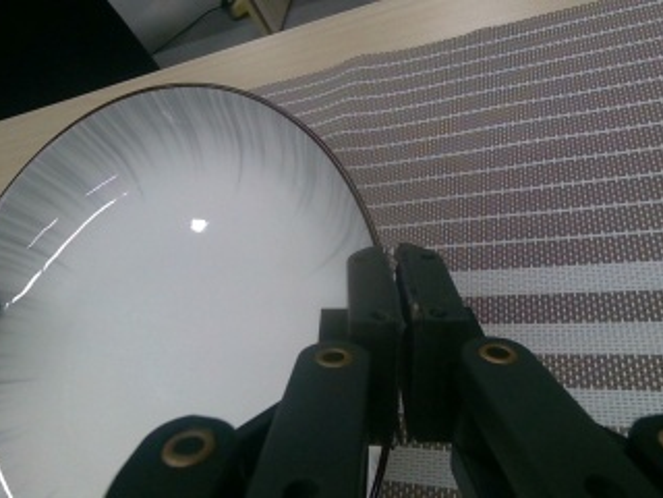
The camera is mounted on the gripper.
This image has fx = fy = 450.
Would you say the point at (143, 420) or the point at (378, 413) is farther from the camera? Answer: the point at (143, 420)
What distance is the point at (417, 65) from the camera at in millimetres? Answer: 262 millimetres
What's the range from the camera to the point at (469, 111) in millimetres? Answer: 228 millimetres
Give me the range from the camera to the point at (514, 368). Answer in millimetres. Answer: 65 millimetres
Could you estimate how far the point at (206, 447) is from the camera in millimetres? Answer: 56 millimetres
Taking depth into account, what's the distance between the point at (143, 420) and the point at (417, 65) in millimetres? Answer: 230 millimetres
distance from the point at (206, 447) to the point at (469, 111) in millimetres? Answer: 215 millimetres
